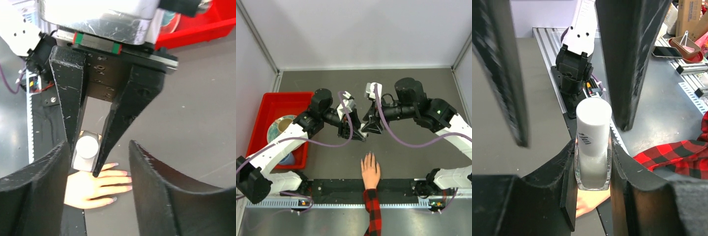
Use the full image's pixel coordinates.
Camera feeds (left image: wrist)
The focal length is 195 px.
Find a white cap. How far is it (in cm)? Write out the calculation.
Position in the image: (86, 146)
Edges: (77, 142), (97, 152)
Size in the image = sqrt((97 - 77)**2 + (152 - 142)**2) = 22 px
Actual size ~ 1.6 cm
Depth = focal length * actual size / size in the image = 195 * 1.6 / 22 = 14.2 cm
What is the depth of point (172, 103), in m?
0.493
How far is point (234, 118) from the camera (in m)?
0.460
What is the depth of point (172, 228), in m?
0.060
